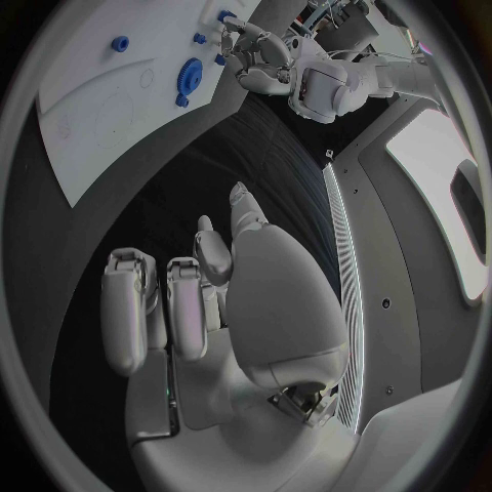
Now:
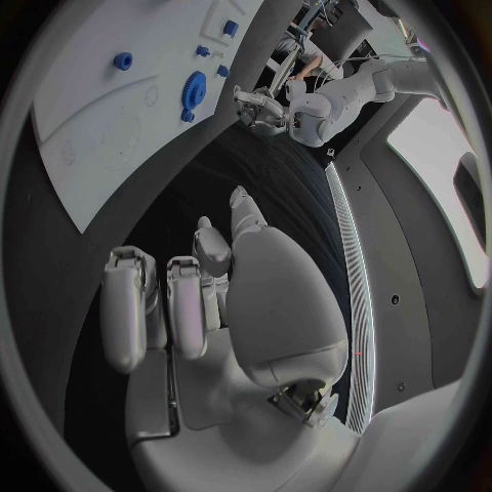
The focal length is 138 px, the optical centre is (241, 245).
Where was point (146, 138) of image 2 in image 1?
[139, 119]
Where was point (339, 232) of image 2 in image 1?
[334, 233]
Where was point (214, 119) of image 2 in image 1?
[211, 108]
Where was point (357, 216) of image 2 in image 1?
[352, 219]
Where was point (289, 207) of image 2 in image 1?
[284, 203]
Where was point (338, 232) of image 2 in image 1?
[333, 233]
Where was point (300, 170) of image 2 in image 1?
[298, 168]
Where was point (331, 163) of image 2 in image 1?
[329, 164]
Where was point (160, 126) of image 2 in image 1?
[154, 109]
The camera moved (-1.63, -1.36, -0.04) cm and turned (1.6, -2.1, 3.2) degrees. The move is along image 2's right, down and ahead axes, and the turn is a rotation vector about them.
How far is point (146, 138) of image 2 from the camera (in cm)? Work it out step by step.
In image 1: (139, 119)
Lens distortion: too large to triangulate
Depth ≈ 15.2 cm
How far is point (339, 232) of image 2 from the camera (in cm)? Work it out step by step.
In image 1: (334, 233)
Lens distortion: too large to triangulate
Depth ≈ 162.6 cm
